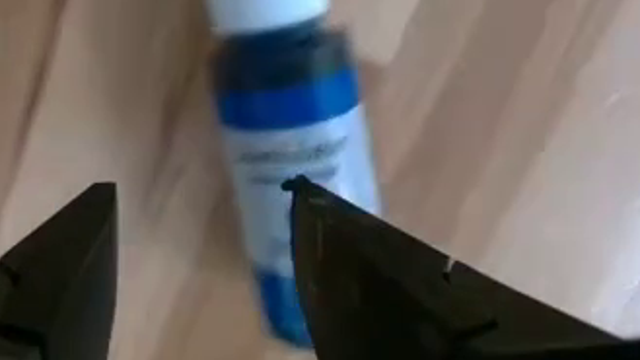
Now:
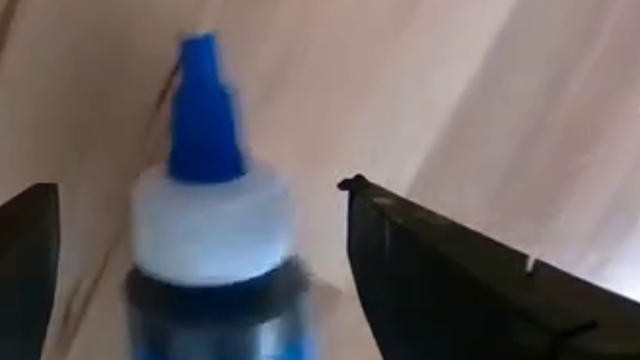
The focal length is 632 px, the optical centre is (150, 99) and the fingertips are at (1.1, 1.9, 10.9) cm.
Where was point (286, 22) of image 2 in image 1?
out of view
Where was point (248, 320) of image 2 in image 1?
[302, 49]
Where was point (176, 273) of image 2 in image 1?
[244, 25]
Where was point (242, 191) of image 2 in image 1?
out of view
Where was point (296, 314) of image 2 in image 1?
[342, 53]
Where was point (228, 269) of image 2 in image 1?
[283, 15]
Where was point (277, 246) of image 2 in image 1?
out of view
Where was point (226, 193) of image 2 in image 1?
out of view
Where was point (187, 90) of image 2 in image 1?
out of view
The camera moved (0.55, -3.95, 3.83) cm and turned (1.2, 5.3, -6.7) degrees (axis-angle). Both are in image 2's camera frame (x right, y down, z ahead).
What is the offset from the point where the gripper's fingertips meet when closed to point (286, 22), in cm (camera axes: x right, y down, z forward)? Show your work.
Match in image 1: out of view, so can't triangulate
Depth by eye ≈ 12.3 cm
Right of the camera = (x - centre x) × depth / focal length = (286 - 150) × 12.3 / 632 = 2.6 cm
Down from the camera = (y - centre y) × depth / focal length = (22 - 99) × 12.3 / 632 = -1.5 cm
From the fingertips = (right, down, depth) - fingertips = (2.6, -1.5, 12.3) - (1.1, 1.9, 10.9) = (1.5, -3.4, 1.4) cm
Between the fingers? no
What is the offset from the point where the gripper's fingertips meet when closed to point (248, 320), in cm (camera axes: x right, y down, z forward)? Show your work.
Match in image 1: (302, 49)
Lens distortion: small
Without the rotation = (302, 49) rotated by (-1.2, -5.3, 6.7) degrees = (245, 77)
Shift in y = 77 - 320 = -243 px
Pixels from centre = 77 - 99 = -22 px
Depth = (focal length × move down - pixels from centre × move ahead) / shift = (632 × (-3.95) - (-22) × 3.83) / (-243) = (-2496.4 - (-84.26)) / (-243) = -2412.14 / (-243) = 9.9 cm
Right of the camera = (x - centre x) × depth / focal length = (248 - 150) × 9.9 / 632 = 1.5 cm
Down from the camera = (y - centre y) × depth / focal length = (320 - 99) × 9.9 / 632 = 3.5 cm
From the fingertips = (right, down, depth) - fingertips = (1.5, 3.5, 9.9) - (1.1, 1.9, 10.9) = (0.4, 1.6, -1.0) cm
Between the fingers? maybe
